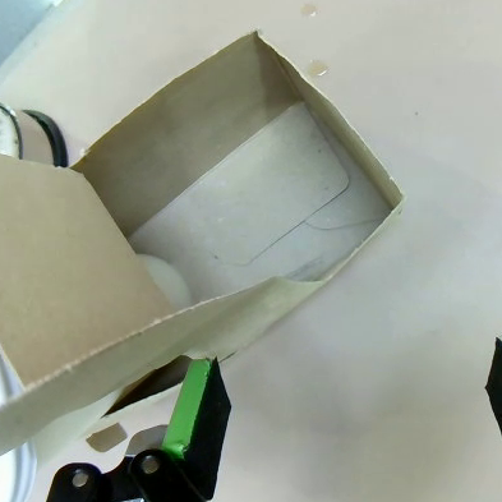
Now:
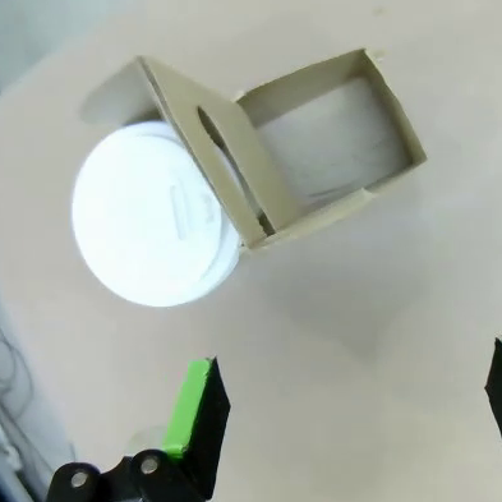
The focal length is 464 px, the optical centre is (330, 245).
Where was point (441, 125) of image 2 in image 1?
[428, 148]
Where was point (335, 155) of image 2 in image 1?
[278, 225]
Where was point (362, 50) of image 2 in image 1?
[256, 36]
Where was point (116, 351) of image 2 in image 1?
out of view
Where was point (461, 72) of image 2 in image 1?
[441, 64]
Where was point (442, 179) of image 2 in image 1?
[447, 229]
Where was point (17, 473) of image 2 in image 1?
out of view
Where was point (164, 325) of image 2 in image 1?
hidden
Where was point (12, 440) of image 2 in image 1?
out of view
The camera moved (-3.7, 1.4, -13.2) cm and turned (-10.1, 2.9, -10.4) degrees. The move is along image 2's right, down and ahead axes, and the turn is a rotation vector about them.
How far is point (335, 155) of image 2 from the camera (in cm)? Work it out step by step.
Same point in image 1: (278, 225)
Lens distortion: small
With the camera's turn undone = (278, 225) rotated by (10.1, -2.9, 10.4) degrees = (265, 130)
Shift in x = 265 - 335 = -70 px
Pixels from centre = 265 - 330 = -65 px
Depth = (focal length × move right - pixels from centre × move ahead) / shift = (464 × (-3.7) - (-65) × (-13.2)) / (-70) = (-1716.8 - 858) / (-70) = -2574.8 / (-70) = 36.8 cm
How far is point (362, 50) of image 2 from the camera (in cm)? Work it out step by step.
Same point in image 1: (256, 36)
Lens distortion: too large to triangulate
Estimated depth ≈ 27.8 cm
